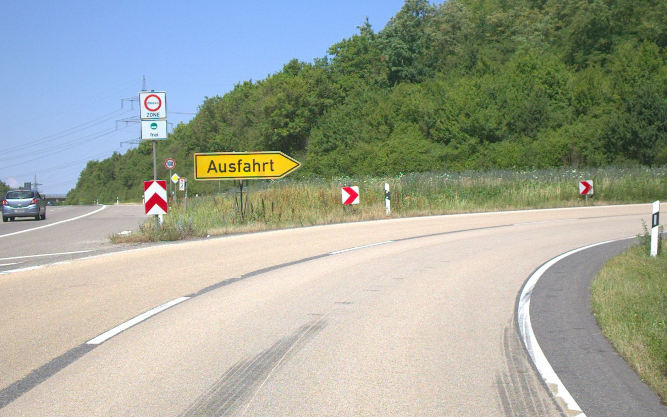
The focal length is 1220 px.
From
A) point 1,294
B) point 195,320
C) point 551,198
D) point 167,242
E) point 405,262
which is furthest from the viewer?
point 551,198

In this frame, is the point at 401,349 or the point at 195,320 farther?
the point at 195,320

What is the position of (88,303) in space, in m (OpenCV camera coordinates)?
(-2.75, 1.06, 13.65)

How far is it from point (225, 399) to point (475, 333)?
4.14 m

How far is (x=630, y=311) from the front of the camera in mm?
13649

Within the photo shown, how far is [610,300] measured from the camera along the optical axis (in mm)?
14198

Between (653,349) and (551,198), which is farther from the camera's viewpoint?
(551,198)

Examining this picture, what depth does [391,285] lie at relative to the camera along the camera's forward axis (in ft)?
52.8

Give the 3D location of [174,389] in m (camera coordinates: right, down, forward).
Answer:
(-1.12, 1.27, 8.55)

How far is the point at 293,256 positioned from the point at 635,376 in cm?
1167

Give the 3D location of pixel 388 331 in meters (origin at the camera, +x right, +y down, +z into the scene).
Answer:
(0.53, 1.18, 11.77)

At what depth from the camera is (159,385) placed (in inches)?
340

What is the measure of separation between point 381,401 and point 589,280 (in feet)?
32.1

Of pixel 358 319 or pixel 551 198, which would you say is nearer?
pixel 358 319

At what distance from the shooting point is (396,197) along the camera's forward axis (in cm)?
4252

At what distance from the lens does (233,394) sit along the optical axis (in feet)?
27.4

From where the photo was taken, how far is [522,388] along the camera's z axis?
8.81 metres

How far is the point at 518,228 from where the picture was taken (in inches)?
1151

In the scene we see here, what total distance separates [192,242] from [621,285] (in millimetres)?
10170

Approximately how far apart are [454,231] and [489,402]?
19.7 meters

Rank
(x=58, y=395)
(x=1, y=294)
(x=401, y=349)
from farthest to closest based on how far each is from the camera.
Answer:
(x=1, y=294) > (x=401, y=349) > (x=58, y=395)

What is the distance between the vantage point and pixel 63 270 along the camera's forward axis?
18.0 m

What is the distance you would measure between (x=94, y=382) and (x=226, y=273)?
8.53 meters
